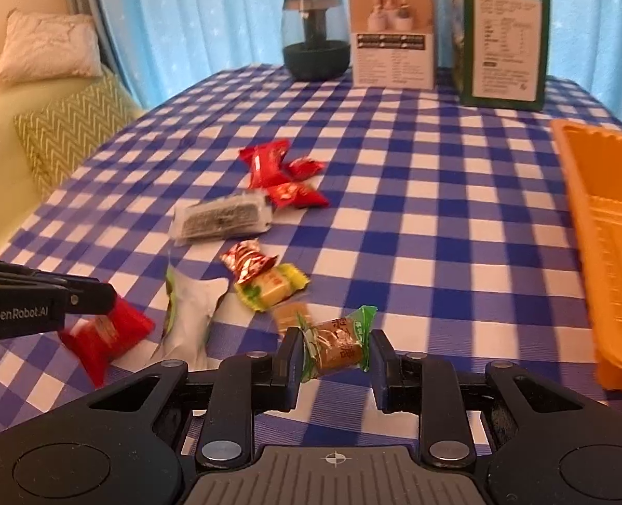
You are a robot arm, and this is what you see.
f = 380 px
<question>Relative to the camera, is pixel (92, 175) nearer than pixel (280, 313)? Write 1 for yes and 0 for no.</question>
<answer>0</answer>
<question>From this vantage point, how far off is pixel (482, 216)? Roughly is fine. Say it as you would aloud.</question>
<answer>Thirty centimetres.</answer>
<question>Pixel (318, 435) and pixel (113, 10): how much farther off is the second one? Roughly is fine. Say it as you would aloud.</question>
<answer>Ninety-five centimetres.</answer>
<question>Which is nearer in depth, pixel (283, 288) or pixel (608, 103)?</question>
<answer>Pixel (283, 288).</answer>
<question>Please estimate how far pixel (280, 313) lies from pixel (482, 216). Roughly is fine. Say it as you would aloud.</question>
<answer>Nineteen centimetres.</answer>
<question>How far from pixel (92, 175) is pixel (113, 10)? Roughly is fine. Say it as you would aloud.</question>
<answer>One hundred fifteen centimetres.</answer>
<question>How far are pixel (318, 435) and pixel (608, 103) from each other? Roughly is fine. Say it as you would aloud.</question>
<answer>Ninety centimetres.</answer>
